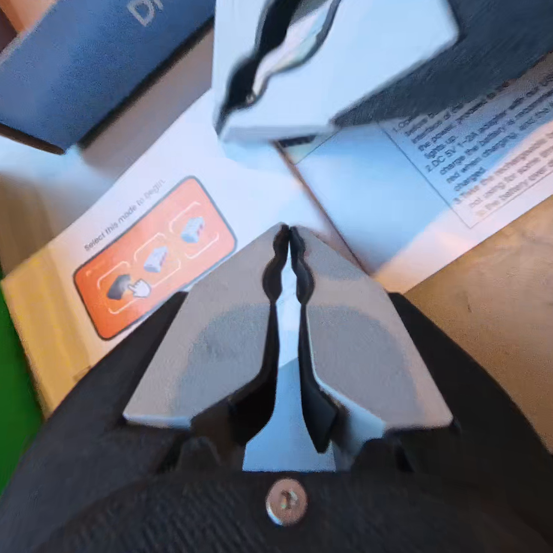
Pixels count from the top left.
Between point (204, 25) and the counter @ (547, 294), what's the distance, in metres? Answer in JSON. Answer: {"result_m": 0.209}
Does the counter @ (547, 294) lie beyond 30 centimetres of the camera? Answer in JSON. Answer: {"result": false}
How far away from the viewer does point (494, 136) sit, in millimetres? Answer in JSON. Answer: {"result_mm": 132}
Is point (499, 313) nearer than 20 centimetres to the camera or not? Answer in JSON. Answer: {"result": true}
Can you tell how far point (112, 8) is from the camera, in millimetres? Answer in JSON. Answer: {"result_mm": 148}
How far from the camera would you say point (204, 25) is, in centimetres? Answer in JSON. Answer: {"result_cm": 18.2}
